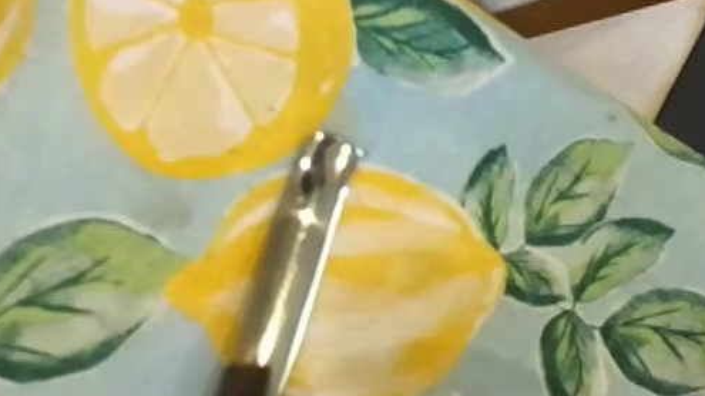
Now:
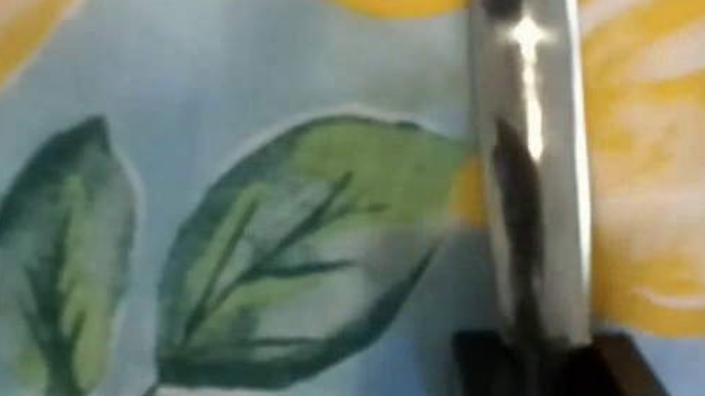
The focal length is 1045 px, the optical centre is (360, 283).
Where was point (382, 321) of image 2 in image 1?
[101, 355]
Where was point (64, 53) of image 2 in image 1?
out of view
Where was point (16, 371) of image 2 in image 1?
out of view
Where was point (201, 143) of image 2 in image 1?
[21, 211]
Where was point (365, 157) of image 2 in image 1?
[119, 249]
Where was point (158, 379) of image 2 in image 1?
out of view
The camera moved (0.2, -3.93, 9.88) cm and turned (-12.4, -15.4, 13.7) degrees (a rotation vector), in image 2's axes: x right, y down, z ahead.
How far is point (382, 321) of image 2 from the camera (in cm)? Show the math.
Same point in image 1: (101, 355)
Lens distortion: small
With the camera's turn undone = (101, 355) rotated by (12.4, 15.4, -13.7) degrees = (382, 155)
Parallax in y = 155 - 321 = -166 px
Pixels from centre = 155 - 283 = -128 px
Depth = (focal length * move down - pixels from centre * move ahead) / parallax = (1045 * (-3.93) - (-128) * 9.88) / (-166) = (-4106.85 - (-1264.64)) / (-166) = -2842.21 / (-166) = 17.1 cm
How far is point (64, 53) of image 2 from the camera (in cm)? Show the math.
Same point in image 1: out of view, so can't triangulate
Estimated depth: about 15.1 cm
